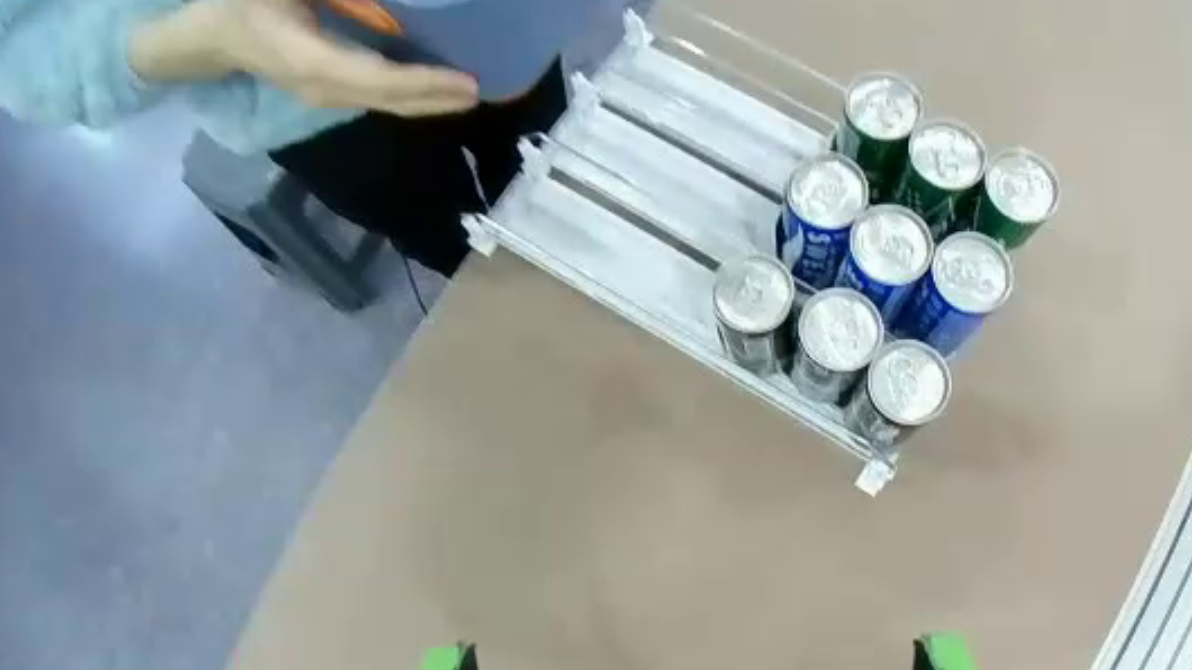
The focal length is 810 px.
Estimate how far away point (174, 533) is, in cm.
150.0
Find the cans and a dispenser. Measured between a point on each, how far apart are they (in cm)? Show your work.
Cans: at (887, 273), depth ≈ 47.5 cm
Dispenser: at (651, 113), depth ≈ 65.1 cm
Difference across the image ≈ 22.5 cm
Depth difference = 65.1 − 47.5 = 17.6 cm
Straight-line distance = √(difference across the image² + depth difference²) = √(22.5² + 17.6²) = 28.6 cm
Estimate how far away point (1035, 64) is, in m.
0.654
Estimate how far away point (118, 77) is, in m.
0.364
